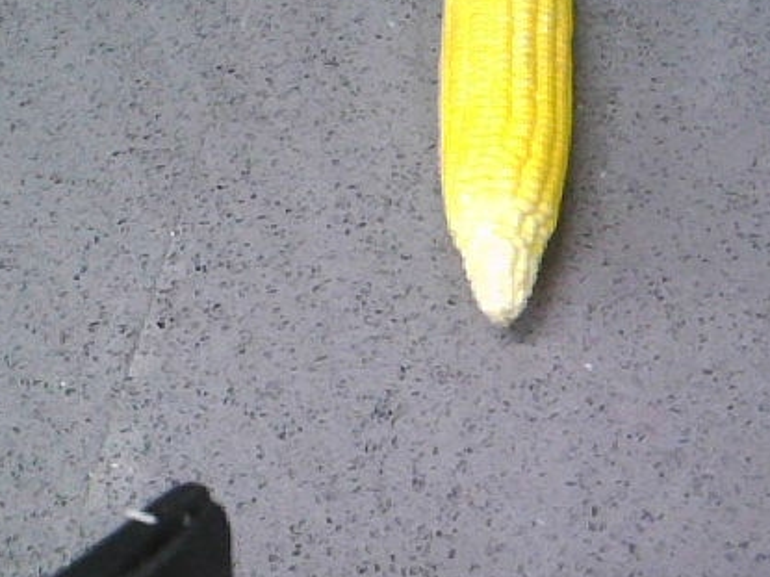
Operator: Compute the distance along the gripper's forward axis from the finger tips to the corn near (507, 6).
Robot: 244 millimetres
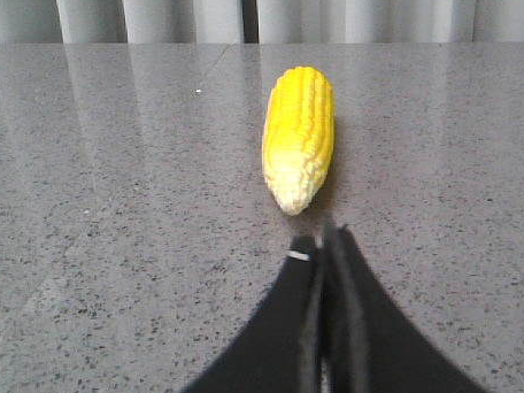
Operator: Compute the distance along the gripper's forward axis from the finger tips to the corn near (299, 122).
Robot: 235 millimetres
